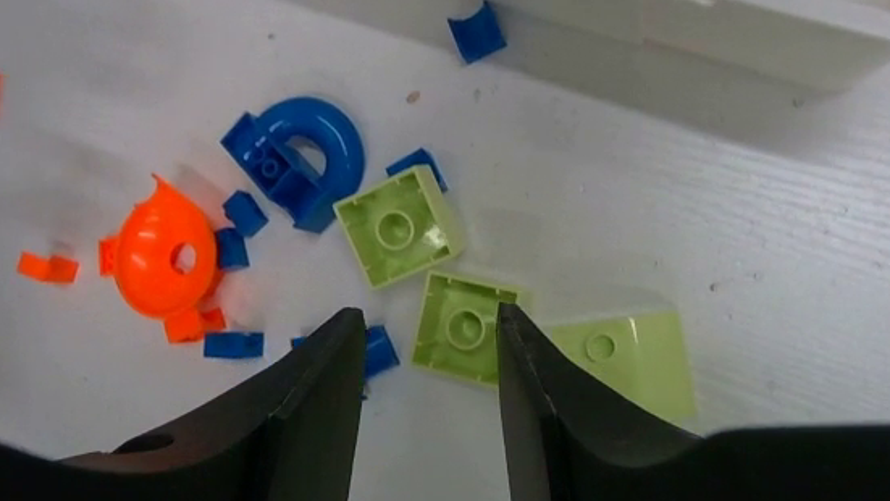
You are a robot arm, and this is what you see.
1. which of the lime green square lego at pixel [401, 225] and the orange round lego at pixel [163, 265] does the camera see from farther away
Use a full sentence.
Between the lime green square lego at pixel [401, 225] and the orange round lego at pixel [163, 265], the more distant from the lens is the orange round lego.
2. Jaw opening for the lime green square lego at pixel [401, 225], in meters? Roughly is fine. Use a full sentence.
The true width of the lime green square lego at pixel [401, 225] is 0.03 metres.
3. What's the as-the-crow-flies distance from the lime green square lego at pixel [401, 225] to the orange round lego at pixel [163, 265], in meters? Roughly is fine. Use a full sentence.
From the lime green square lego at pixel [401, 225] to the orange round lego at pixel [163, 265] it is 0.11 metres.
